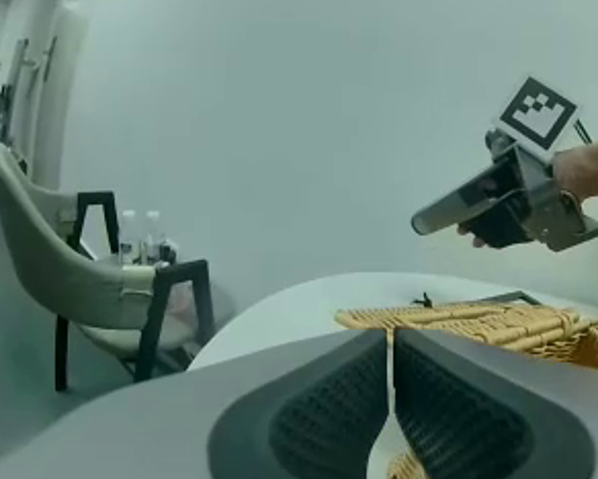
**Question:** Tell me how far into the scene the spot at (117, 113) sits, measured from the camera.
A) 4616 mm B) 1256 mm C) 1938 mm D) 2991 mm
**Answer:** B

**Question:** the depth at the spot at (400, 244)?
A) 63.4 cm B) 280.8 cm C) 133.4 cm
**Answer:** A

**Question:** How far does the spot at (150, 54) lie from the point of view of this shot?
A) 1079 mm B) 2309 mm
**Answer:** A

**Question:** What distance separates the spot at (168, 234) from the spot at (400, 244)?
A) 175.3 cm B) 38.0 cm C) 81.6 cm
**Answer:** C

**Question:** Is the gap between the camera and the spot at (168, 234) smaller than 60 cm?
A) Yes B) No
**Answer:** B

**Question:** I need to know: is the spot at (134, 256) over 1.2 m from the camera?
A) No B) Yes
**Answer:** A

